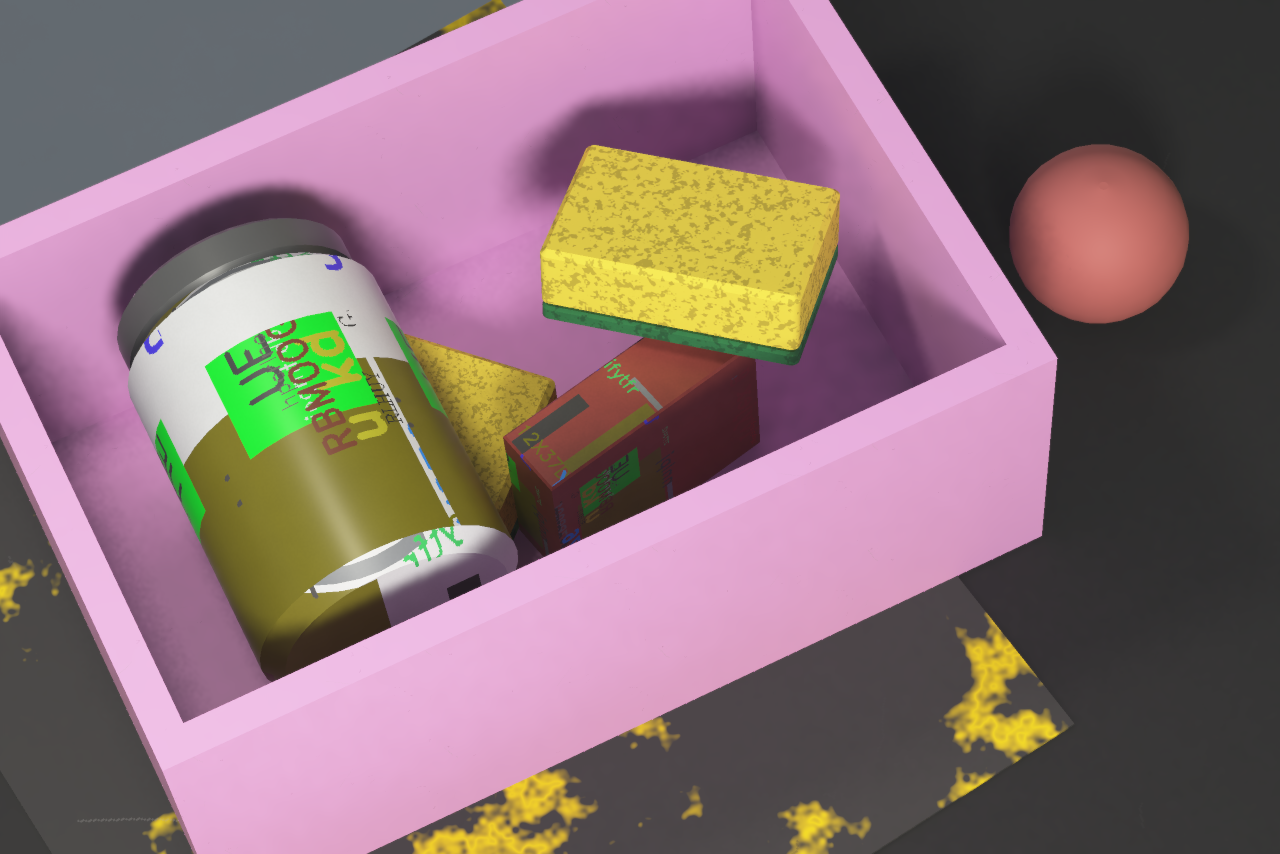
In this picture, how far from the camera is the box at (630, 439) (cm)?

119.7

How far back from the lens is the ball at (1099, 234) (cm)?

123.7

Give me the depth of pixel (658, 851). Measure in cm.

119.9

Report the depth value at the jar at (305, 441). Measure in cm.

114.0

